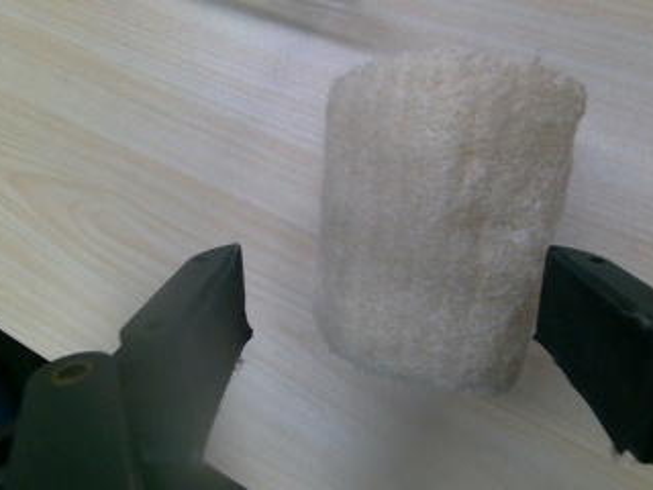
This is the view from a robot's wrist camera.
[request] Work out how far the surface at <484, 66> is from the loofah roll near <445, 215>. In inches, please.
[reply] Roughly 1.3 in in a straight line.
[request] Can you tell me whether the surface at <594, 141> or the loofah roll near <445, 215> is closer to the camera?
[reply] The loofah roll near <445, 215> is closer.
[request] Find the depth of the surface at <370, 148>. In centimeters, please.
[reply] Depth: 10.7 cm.
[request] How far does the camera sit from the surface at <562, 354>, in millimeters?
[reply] It's about 87 mm away.
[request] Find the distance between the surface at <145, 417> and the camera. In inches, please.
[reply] Estimated at 2.6 in.
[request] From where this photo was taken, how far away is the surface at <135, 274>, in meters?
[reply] 0.197 m, roughly.
